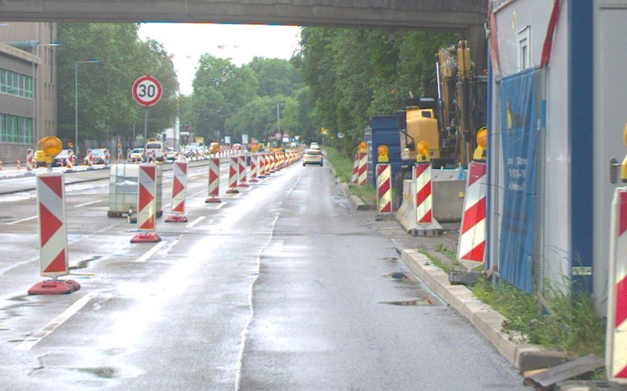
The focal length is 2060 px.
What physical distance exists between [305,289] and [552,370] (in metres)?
8.47

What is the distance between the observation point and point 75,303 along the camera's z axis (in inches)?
777

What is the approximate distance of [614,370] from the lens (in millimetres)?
11559

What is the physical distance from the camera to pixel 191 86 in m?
41.2

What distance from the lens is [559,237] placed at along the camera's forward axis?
617 inches

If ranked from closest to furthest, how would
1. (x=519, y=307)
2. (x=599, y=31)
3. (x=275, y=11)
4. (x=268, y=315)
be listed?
(x=599, y=31) < (x=519, y=307) < (x=268, y=315) < (x=275, y=11)

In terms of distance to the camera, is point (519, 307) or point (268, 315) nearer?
point (519, 307)

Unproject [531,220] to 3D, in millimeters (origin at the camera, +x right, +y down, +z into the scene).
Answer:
(1853, 208, 17571)

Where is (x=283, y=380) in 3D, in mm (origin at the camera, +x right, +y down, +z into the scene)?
(-196, 1203, 13504)

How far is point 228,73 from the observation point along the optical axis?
41.1 m

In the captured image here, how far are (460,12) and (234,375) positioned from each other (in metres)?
38.9

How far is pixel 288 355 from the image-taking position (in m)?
15.1

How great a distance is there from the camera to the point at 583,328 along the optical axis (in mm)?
14188

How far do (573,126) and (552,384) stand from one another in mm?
2850

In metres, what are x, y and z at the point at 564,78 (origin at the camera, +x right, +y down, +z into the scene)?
(1.89, -0.87, 15.50)

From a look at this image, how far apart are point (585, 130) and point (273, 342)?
3.20 meters

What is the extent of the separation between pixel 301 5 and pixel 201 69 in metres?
11.2

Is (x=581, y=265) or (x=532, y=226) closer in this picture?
(x=581, y=265)

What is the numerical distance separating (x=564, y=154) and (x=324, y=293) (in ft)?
20.3

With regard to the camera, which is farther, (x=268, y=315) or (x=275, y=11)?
(x=275, y=11)

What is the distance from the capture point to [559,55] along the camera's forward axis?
15.5 m

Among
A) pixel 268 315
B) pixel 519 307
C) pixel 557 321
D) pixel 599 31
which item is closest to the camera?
pixel 599 31

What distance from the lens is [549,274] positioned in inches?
639
